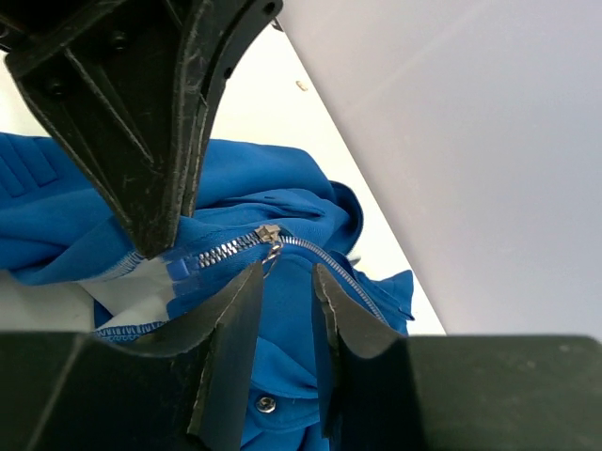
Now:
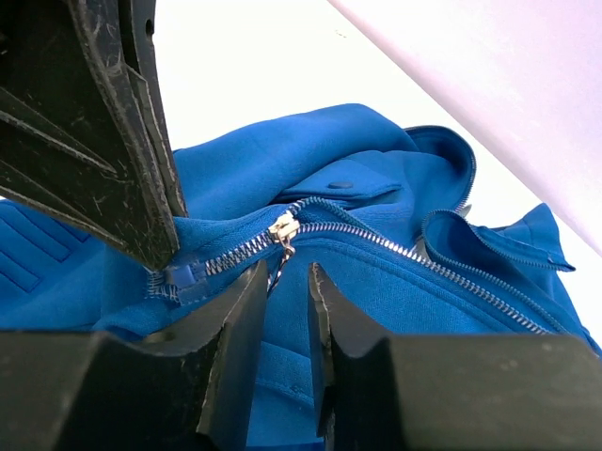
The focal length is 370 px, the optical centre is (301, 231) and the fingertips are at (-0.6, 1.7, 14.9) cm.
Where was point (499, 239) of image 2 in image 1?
[370, 284]
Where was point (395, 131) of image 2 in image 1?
[323, 180]
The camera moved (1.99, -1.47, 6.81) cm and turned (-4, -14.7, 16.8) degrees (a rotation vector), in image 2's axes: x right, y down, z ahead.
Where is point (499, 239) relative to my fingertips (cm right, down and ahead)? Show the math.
In image 1: (370, 284)
Lens distortion: small
With the camera's turn undone = (370, 284) rotated by (4, 14.7, -16.8) degrees = (484, 223)
Parallax in y = 223 - 239 = -16 px
Pixels from centre = 223 - 231 = -8 px
Depth = (focal length * move down - pixels from centre * move ahead) / parallax = (370 * (-1.47) - (-8) * 6.81) / (-16) = (-543.9 - (-54.48)) / (-16) = -489.42 / (-16) = 30.6 cm
Right of the camera = (x - centre x) * depth / focal length = (499 - 301) * 30.6 / 370 = 16.4 cm
Down from the camera = (y - centre y) * depth / focal length = (239 - 231) * 30.6 / 370 = 0.7 cm
From the fingertips = (right, down, depth) - fingertips = (16.4, 0.7, 30.6) - (-0.6, 1.7, 14.9) = (17.0, -1.0, 15.7) cm
Is that point where the fingertips would close? no
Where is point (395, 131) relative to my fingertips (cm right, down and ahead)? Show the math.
In image 1: (323, 180)
Lens distortion: small
With the camera's turn undone = (323, 180) rotated by (4, 14.7, -16.8) degrees = (400, 132)
Parallax in x = 400 - 395 = 5 px, too small to triangulate
Estimated depth ≈ 34.3 cm
Right of the camera ≈ 8.8 cm
Down from the camera ≈ -9.4 cm
From the fingertips = (right, down, depth) - fingertips = (8.8, -9.4, 34.3) - (-0.6, 1.7, 14.9) = (9.4, -11.1, 19.4) cm
Is that point where the fingertips would close? no
